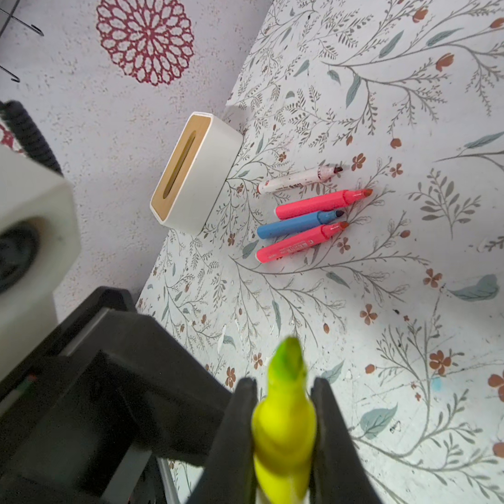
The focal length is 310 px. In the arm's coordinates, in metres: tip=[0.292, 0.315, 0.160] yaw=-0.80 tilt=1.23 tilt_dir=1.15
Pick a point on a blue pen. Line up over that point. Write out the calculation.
Blue pen: at (298, 223)
Where the gripper would land: (280, 396)
Offset right in the picture ≈ -0.102 m (measured parallel to the ground, though from here the point appears right of the landing spot)
Offset up in the picture ≈ 0.163 m
Picture right, in the arm's axes = (cos(yaw), sin(yaw)) = (cos(-0.80), sin(-0.80)) = (0.697, -0.717)
Picture up, in the arm's axes = (-sin(yaw), cos(yaw)) = (0.717, 0.697)
Move = offset right × picture right + offset up × picture up = -0.102 × (0.697, -0.717) + 0.163 × (0.717, 0.697) = (0.046, 0.187) m
Goal = tip + move = (0.292, 0.315) + (0.046, 0.187) = (0.338, 0.502) m
Distance to move = √(0.046² + 0.187²) = 0.193 m
Lined up already (within 0.02 m)? 0.193 ≥ 0.02, so no
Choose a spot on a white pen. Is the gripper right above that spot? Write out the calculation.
White pen: at (300, 180)
Where the gripper would land: (280, 396)
Offset right in the picture ≈ -0.094 m (measured parallel to the ground, though from here the point appears right of the landing spot)
Offset up in the picture ≈ 0.211 m
Picture right, in the arm's axes = (cos(yaw), sin(yaw)) = (cos(-0.80), sin(-0.80)) = (0.697, -0.717)
Picture up, in the arm's axes = (-sin(yaw), cos(yaw)) = (0.717, 0.697)
Move = offset right × picture right + offset up × picture up = -0.094 × (0.697, -0.717) + 0.211 × (0.717, 0.697) = (0.086, 0.214) m
Goal = tip + move = (0.292, 0.315) + (0.086, 0.214) = (0.378, 0.529) m
Distance to move = √(0.086² + 0.214²) = 0.231 m
Lined up (within 0.02 m)? 0.231 ≥ 0.02, so no
